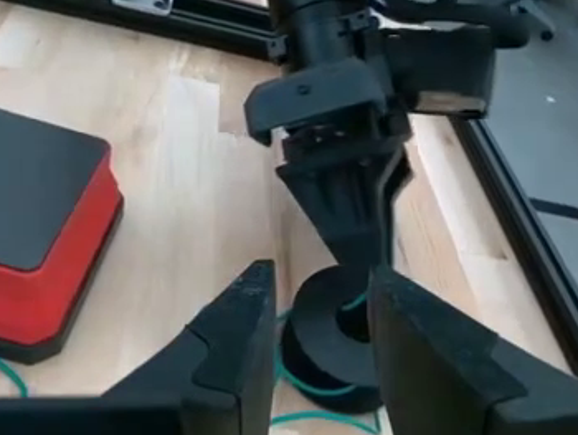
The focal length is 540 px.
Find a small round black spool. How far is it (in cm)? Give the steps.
Position in the image: (326, 346)
Endpoints: (320, 271), (334, 411)
Size in pixels = √((334 − 320)² + (411 − 271)²) = 141 px
Real size ≈ 6.9 cm
Depth = focal length × real size ÷ size in pixels = 540 × 6.9 ÷ 141 = 26.4 cm
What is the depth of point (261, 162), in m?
0.389
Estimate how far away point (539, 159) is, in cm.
211.6
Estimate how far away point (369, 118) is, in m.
0.228
